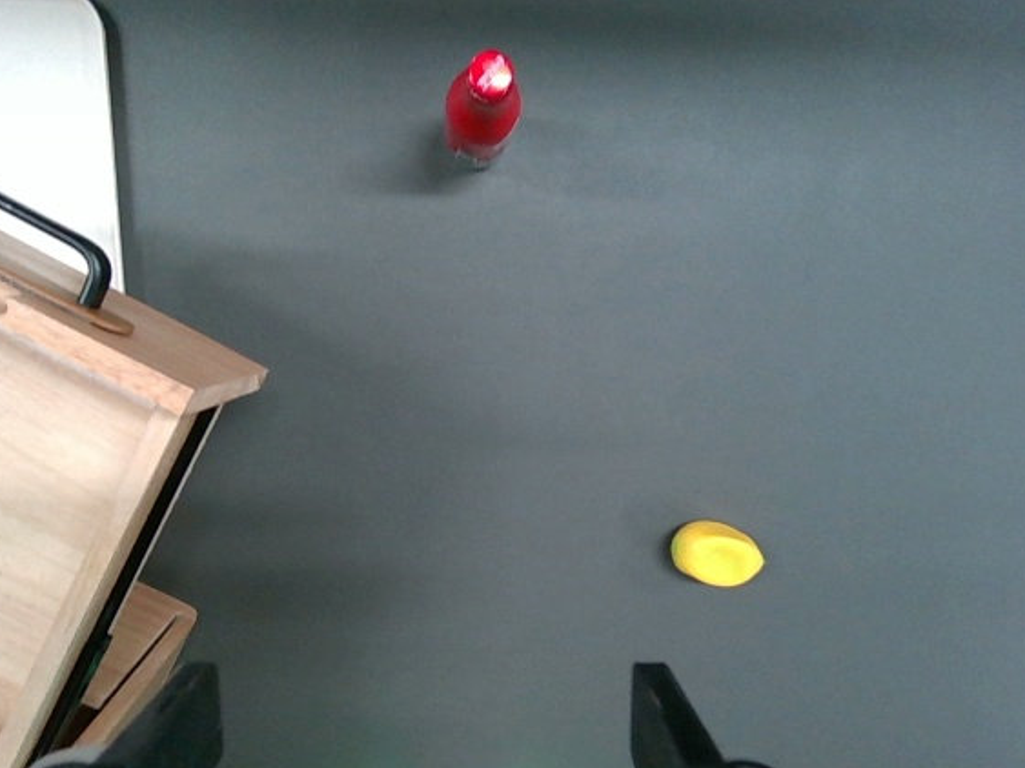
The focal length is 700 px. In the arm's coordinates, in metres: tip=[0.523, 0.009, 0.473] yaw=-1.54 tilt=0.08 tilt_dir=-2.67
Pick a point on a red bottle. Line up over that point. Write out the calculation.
Red bottle: at (483, 108)
Where the gripper would land: (434, 385)
Error right in the image: about 0.037 m
Error up in the image: about 0.197 m
Image right, in the arm's axes = (cos(yaw), sin(yaw)) = (cos(-1.54), sin(-1.54)) = (0.031, -1.000)
Image up, in the arm's axes = (-sin(yaw), cos(yaw)) = (1.000, 0.031)
Move = error right * image right + error up * image up = 0.037 * (0.031, -1.000) + 0.197 * (1.000, 0.031) = (0.198, -0.031) m
New position = tip + move = (0.523, 0.009) + (0.198, -0.031) = (0.721, -0.022) m
Distance to move = sqrt(0.198^2 + (-0.031)^2) = 0.200 m
Lined up to begin with (within 0.02 m)? 0.200 >= 0.02, so no
